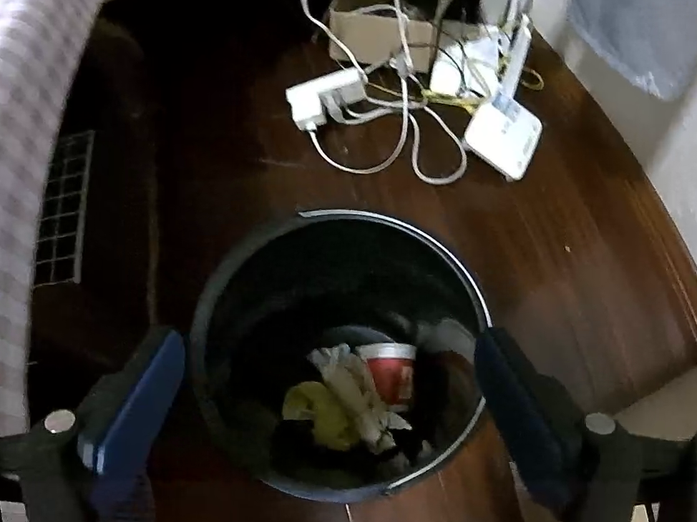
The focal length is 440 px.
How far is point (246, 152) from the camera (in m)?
0.733
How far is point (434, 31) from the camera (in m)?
0.741
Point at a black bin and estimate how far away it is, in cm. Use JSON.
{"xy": [345, 216], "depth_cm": 37.4}
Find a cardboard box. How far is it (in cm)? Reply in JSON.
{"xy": [381, 25], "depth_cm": 73.7}
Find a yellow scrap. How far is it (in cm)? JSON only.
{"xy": [316, 407], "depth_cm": 47.6}
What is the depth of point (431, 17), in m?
0.851
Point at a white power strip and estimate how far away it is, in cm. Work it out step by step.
Pixel: (316, 93)
Edges: (291, 112), (364, 86)
Size in pixels = √((364 - 291)² + (112 - 86)²) = 77 px
Real size ≈ 13.2 cm
Distance = focal length × real size / size in pixels = 440 × 13.2 / 77 = 75.4 cm
